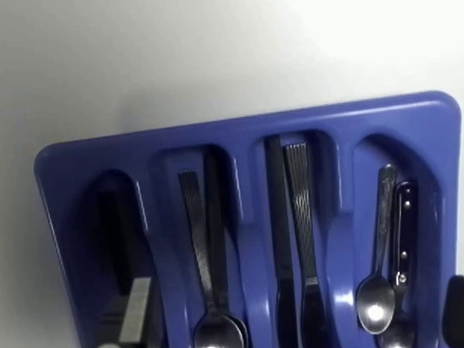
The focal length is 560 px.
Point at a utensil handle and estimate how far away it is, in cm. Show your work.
Pixel: (186, 176)
Endpoints: (186, 170), (215, 310)
Size in pixels = sqrt((215 - 186)^2 + (310 - 170)^2) = 143 px
Real size ≈ 11.2 cm
Depth = focal length * real size / size in pixels = 560 * 11.2 / 143 = 43.9 cm
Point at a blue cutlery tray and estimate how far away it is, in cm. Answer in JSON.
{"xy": [401, 130], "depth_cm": 34.5}
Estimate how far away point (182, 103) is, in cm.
39.8
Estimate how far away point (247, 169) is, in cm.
36.3
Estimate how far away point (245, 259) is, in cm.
42.0
